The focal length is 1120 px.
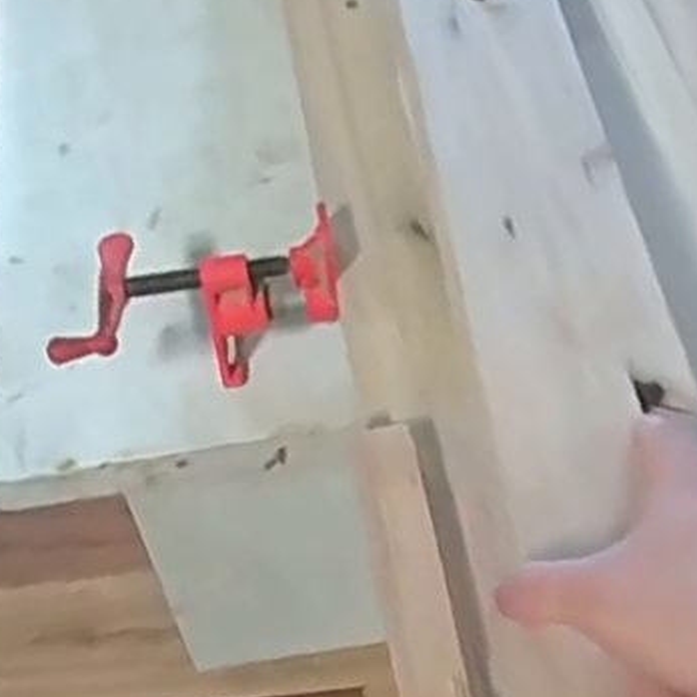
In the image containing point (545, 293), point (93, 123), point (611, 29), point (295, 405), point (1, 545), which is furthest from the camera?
point (1, 545)

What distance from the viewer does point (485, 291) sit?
0.52 m

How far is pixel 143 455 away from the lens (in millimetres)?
734

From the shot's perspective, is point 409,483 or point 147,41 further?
point 147,41

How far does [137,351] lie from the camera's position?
0.78 metres

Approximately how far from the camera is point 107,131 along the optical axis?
0.92 meters

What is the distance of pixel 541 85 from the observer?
0.62 meters

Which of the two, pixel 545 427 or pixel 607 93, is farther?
pixel 607 93

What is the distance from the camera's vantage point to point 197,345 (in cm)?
78.0

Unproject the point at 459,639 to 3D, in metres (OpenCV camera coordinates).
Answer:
(0.053, 0.138, 0.523)

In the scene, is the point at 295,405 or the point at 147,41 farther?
the point at 147,41

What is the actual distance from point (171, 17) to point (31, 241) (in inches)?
10.78

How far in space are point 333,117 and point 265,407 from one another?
210 millimetres

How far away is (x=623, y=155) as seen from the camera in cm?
75.1

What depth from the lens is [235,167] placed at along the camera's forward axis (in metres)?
0.89

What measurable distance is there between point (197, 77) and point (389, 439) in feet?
1.57

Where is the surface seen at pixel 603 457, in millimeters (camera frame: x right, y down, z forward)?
(106, 46, 469)

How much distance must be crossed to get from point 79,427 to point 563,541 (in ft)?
1.33

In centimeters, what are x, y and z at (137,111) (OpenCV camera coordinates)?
(-17.4, -19.4, 93.8)

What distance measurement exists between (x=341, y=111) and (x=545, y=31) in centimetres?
18.2

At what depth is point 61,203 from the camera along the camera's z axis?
2.857ft

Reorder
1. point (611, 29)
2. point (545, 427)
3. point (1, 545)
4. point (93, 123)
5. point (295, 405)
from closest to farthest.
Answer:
point (545, 427)
point (295, 405)
point (611, 29)
point (93, 123)
point (1, 545)

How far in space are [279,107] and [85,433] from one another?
0.33 metres
